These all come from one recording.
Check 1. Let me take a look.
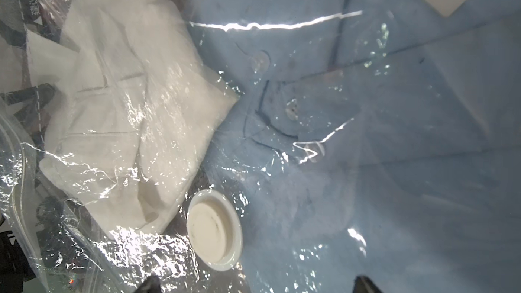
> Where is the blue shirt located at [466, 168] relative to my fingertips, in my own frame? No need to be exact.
95 mm right, 26 mm up and 36 mm forward.
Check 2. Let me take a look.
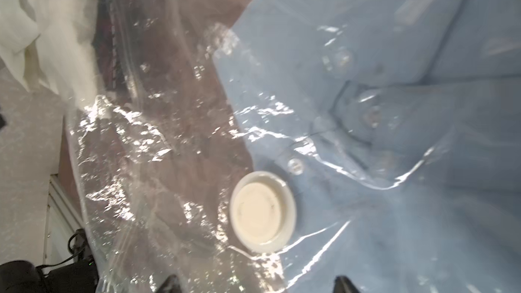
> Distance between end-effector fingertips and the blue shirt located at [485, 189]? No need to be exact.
127 mm, roughly.
